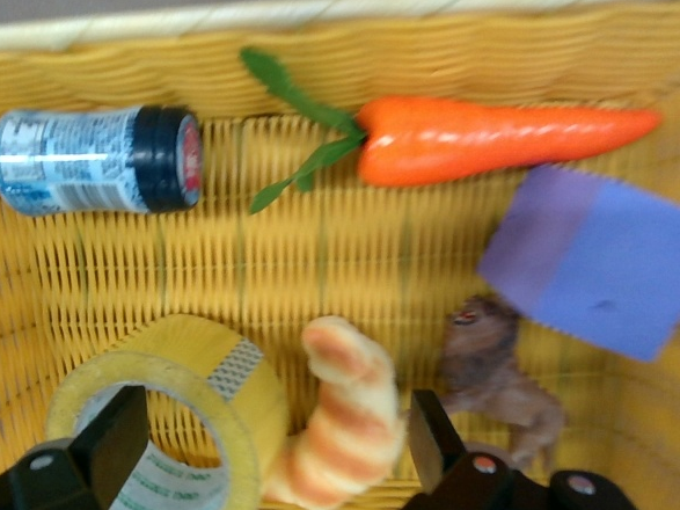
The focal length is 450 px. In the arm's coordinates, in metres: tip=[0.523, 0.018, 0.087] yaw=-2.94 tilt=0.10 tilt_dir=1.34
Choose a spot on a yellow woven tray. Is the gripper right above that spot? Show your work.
Yellow woven tray: pixel (285, 304)
Where the gripper would land: (297, 312)
Gap right in the picture ≈ -0.006 m
Gap up in the picture ≈ 0.005 m
Picture right, in the arm's axes = (cos(yaw), sin(yaw)) = (cos(-2.94), sin(-2.94)) = (-0.980, -0.200)
Picture up, in the arm's axes = (-sin(yaw), cos(yaw)) = (0.200, -0.980)
Move = gap right × picture right + gap up × picture up = -0.006 × (-0.980, -0.200) + 0.005 × (0.200, -0.980) = (0.007, -0.004) m
Target = tip + move = (0.523, 0.018) + (0.007, -0.004) = (0.530, 0.014) m
Length of the move = √(0.007² + (-0.004)²) = 0.008 m
Lined up (within 0.02 m)? 0.008 < 0.02, so yes
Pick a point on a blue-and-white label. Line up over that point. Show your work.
Blue-and-white label: pixel (95, 159)
Where the gripper would land: (297, 312)
Gap right in the picture ≈ -0.079 m
Gap up in the picture ≈ 0.087 m
Picture right, in the arm's axes = (cos(yaw), sin(yaw)) = (cos(-2.94), sin(-2.94)) = (-0.980, -0.200)
Picture up, in the arm's axes = (-sin(yaw), cos(yaw)) = (0.200, -0.980)
Move = gap right × picture right + gap up × picture up = -0.079 × (-0.980, -0.200) + 0.087 × (0.200, -0.980) = (0.095, -0.069) m
Target = tip + move = (0.523, 0.018) + (0.095, -0.069) = (0.618, -0.051) m
Length of the move = √(0.095² + (-0.069)²) = 0.117 m
Lined up already (within 0.02 m)? 0.117 ≥ 0.02, so no
